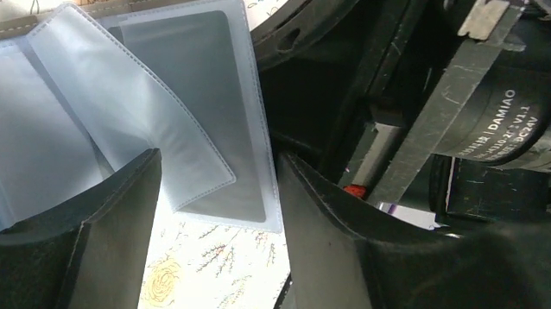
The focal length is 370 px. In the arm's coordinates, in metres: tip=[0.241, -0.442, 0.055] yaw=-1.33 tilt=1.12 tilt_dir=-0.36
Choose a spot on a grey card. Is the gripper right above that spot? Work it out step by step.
Grey card: pixel (202, 86)
Going straight down, the gripper lands at: (148, 144)
Error right in the picture: about -0.016 m (measured parallel to the ground, though from here the point appears right of the landing spot)
Error up in the picture: about 0.026 m
Picture right, in the arm's axes = (cos(yaw), sin(yaw)) = (cos(-1.33), sin(-1.33)) = (0.238, -0.971)
Picture up, in the arm's axes = (-sin(yaw), cos(yaw)) = (0.971, 0.238)
Move = error right * picture right + error up * picture up = -0.016 * (0.238, -0.971) + 0.026 * (0.971, 0.238) = (0.021, 0.022) m
Target = tip + move = (0.241, -0.442) + (0.021, 0.022) = (0.262, -0.420) m
Length of the move = sqrt(0.021^2 + 0.022^2) = 0.030 m
Lined up (within 0.02 m)? 0.030 >= 0.02, so no
